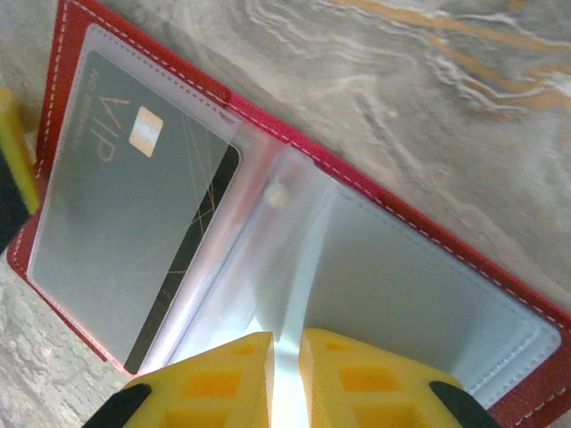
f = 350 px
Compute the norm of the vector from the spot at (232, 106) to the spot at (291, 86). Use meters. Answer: 0.016 meters
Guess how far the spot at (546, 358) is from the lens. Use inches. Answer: 3.0 inches
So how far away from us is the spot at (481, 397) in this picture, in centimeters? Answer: 8.3 centimeters
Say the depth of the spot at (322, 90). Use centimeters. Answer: 8.1 centimeters
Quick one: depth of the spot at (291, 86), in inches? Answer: 3.3 inches
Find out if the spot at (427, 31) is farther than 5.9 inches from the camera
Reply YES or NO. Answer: NO
